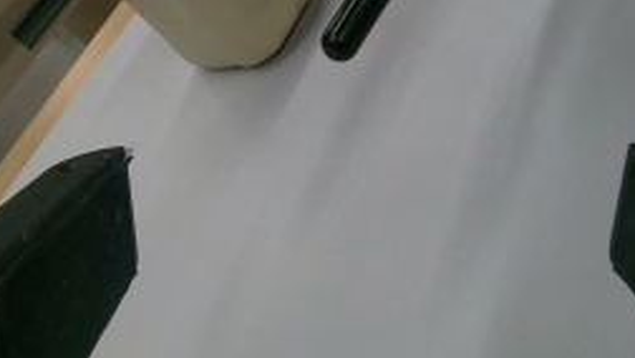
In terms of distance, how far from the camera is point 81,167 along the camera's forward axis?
8.7cm

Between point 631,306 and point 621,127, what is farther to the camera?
point 621,127

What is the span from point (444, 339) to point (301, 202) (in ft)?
0.301

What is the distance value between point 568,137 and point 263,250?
13.3 centimetres

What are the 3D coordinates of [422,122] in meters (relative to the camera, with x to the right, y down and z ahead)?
(0.046, -0.025, 0.239)

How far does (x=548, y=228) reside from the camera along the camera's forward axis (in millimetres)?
187

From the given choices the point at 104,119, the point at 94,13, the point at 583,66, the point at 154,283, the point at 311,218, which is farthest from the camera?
the point at 94,13

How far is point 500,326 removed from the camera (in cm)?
17.8

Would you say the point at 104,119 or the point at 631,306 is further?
the point at 104,119

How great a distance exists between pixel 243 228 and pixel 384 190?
72 mm

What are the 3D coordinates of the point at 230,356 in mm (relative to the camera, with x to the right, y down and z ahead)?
(-35, 71, 225)

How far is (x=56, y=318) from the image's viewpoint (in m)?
0.074

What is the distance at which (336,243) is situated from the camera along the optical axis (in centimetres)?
22.8

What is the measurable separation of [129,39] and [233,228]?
25.5 cm

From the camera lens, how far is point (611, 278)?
169 millimetres

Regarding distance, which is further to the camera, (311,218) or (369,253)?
(311,218)

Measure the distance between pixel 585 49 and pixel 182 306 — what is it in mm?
205

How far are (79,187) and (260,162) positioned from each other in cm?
19.8

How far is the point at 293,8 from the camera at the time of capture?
31.6 centimetres

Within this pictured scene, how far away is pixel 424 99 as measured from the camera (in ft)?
0.806

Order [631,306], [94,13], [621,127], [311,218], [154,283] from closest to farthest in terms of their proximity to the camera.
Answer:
[631,306] < [621,127] < [311,218] < [154,283] < [94,13]

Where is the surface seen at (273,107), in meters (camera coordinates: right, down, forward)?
(-0.024, -0.040, 0.298)

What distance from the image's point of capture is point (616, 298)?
16.6 cm
